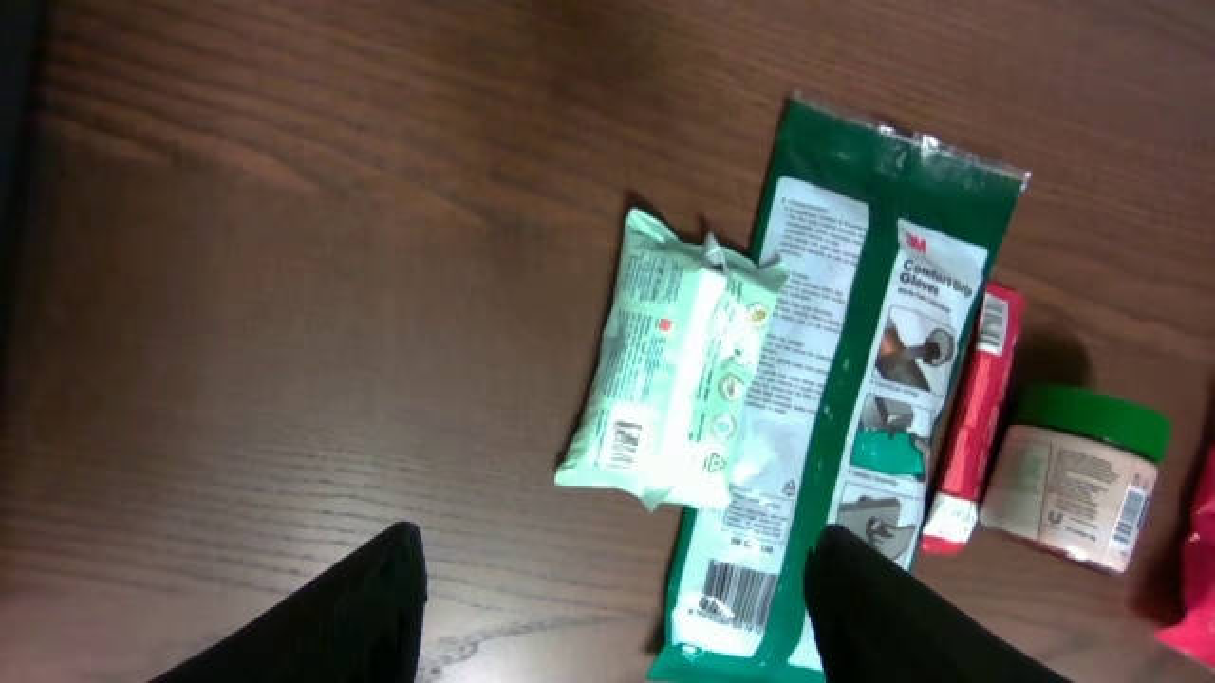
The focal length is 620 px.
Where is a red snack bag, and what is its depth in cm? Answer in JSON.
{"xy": [984, 382], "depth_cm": 34.1}
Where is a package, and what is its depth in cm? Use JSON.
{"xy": [693, 304], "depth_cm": 27.7}
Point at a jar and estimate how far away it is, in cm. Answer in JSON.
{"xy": [1086, 443], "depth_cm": 30.2}
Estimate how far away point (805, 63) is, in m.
0.322
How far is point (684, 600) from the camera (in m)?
0.302
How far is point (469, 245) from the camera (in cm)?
28.5
